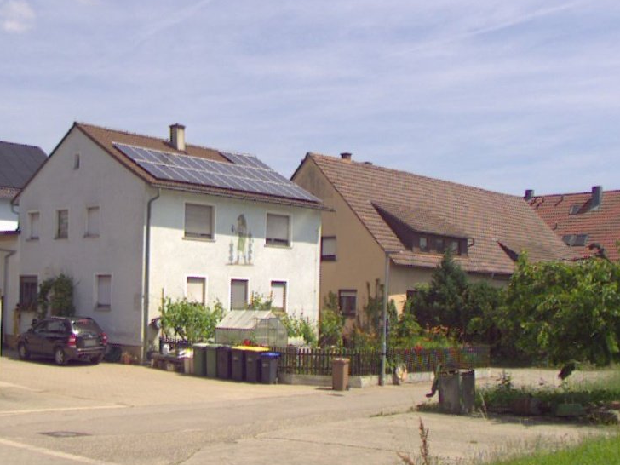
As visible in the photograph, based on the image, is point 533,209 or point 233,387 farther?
point 533,209

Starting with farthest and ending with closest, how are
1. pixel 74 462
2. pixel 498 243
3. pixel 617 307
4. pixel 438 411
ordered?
pixel 498 243 → pixel 438 411 → pixel 617 307 → pixel 74 462

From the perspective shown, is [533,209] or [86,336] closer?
[86,336]

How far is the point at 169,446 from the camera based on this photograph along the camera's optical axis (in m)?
12.9

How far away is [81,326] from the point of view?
29462 millimetres

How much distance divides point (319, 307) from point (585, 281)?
21.9 m

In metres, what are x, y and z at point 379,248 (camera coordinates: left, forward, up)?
(-3.35, 44.28, -0.80)

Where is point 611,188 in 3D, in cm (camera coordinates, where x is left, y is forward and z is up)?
(-2402, 7643, 319)

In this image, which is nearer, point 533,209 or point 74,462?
point 74,462

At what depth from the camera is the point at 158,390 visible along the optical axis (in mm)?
22907

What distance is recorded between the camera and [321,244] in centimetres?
3935

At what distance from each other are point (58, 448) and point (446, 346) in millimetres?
24068

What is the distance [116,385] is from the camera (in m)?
23.7

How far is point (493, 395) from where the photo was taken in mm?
20725

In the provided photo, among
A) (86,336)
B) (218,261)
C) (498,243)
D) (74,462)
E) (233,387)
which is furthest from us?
(498,243)

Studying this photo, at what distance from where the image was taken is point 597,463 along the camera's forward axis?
381 inches

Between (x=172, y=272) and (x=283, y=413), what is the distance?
1453 cm

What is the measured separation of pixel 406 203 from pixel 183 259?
66.7 ft

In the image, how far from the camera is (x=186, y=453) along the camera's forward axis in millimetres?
12335

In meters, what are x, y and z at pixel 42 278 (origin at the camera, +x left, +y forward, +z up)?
(11.40, 34.92, -1.82)

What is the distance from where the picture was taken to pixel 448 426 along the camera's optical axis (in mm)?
16703

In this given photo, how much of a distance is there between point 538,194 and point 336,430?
6721 cm

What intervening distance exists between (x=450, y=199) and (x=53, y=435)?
43.8m
